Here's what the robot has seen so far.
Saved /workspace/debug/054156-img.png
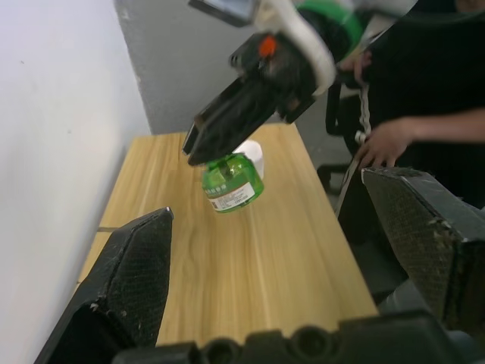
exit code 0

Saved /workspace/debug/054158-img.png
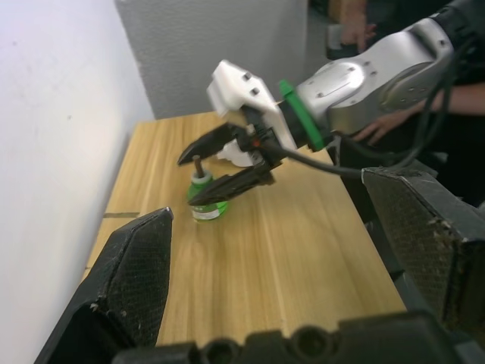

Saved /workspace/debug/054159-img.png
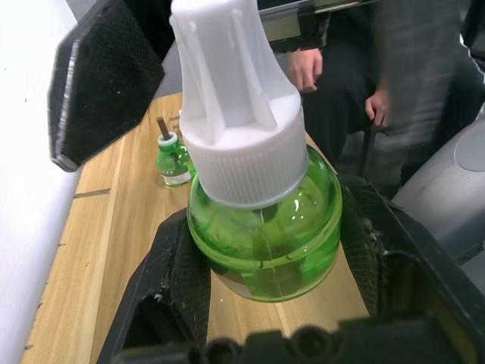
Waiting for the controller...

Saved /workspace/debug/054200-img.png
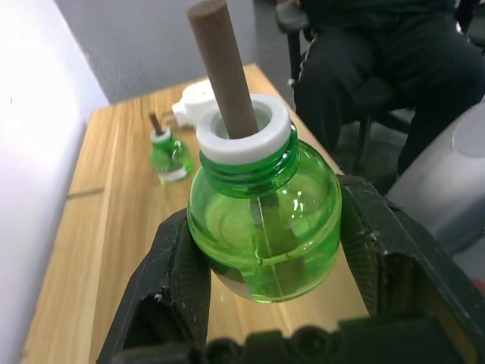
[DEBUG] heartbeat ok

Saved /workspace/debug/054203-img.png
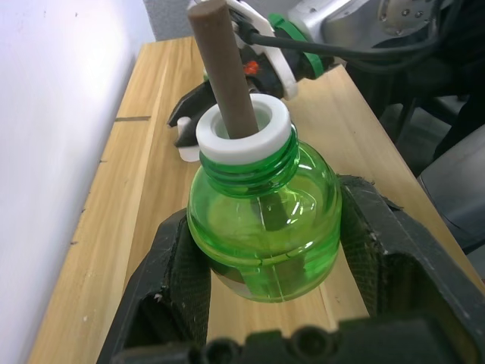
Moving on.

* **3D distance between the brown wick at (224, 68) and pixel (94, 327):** 201 mm.
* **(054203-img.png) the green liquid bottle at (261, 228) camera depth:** 73 mm.
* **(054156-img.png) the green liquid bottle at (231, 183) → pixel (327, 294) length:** 160 mm.
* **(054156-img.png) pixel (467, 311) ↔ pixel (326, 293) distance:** 245 mm.
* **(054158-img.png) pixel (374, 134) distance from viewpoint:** 693 mm.
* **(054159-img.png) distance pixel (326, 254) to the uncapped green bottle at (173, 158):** 261 mm.
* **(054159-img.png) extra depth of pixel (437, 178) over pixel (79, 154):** 244 mm.
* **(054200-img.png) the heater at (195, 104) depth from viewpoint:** 368 mm.
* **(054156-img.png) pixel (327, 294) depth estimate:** 291 mm.
